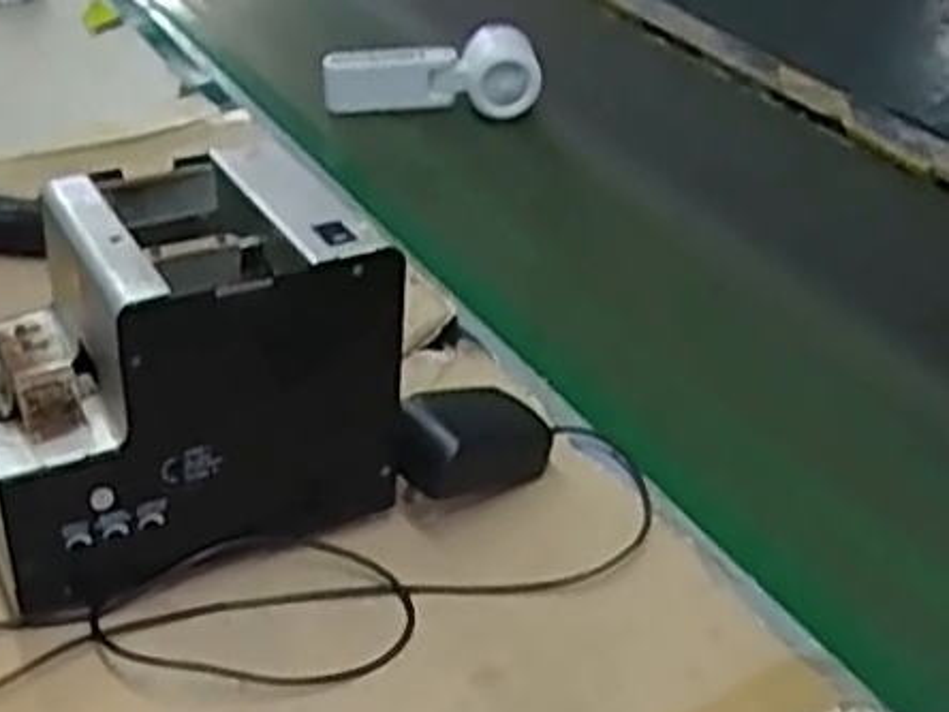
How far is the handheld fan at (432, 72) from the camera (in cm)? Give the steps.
Endpoints: (322, 71), (541, 71)
True span ~ 17.6 cm
Span in pixels = 541 - 322 = 219 px
Focal length ~ 1230 px
Depth = focal length * true span / span in pixels = 1230 * 17.6 / 219 = 98.8 cm
